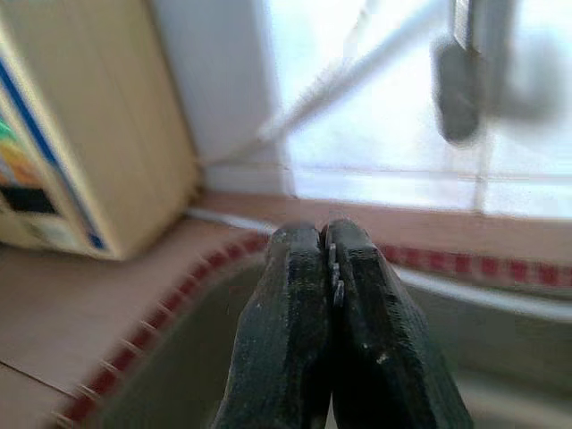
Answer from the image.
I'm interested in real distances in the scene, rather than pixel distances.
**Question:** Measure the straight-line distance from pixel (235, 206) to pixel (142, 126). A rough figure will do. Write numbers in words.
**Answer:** Five inches

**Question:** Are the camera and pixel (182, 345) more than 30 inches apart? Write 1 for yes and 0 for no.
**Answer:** 0

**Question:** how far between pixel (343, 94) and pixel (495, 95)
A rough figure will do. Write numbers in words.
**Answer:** Five inches

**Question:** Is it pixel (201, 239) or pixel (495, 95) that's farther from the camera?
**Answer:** Pixel (201, 239)

